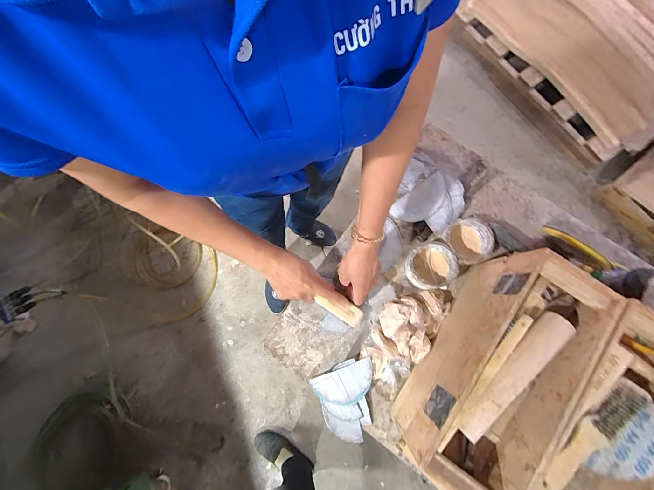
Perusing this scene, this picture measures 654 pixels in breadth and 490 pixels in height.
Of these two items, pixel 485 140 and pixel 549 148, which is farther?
pixel 485 140

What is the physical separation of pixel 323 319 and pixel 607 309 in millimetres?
405

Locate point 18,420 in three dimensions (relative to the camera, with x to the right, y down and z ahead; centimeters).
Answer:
(-107.1, 61.1, 95.9)

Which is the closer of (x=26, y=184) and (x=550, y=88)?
(x=26, y=184)

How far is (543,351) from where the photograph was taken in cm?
35.6

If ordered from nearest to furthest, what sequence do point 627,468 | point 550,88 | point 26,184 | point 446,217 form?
point 627,468 → point 446,217 → point 26,184 → point 550,88

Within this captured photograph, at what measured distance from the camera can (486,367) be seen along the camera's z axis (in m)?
0.349

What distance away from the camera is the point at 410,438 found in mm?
362

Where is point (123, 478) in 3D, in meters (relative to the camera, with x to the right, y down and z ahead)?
(-0.687, 0.791, 0.933)

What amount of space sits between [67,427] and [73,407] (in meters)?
0.065

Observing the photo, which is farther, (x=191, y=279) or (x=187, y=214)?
(x=191, y=279)

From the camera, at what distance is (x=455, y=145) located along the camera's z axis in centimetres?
57.1

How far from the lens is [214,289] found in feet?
3.800

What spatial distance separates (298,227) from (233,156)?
88.0 centimetres

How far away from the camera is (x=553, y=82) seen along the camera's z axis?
116.9cm

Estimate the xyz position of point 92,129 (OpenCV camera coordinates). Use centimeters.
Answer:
(-15.5, -7.6, 18.3)

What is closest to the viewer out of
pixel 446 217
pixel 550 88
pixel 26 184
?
pixel 446 217

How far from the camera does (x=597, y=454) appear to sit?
35.4cm

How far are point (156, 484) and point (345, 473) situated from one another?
0.670 metres

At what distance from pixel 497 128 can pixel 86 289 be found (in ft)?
6.358

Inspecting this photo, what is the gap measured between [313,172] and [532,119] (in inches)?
53.00

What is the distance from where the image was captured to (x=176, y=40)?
14.9 cm

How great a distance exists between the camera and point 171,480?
1007 millimetres
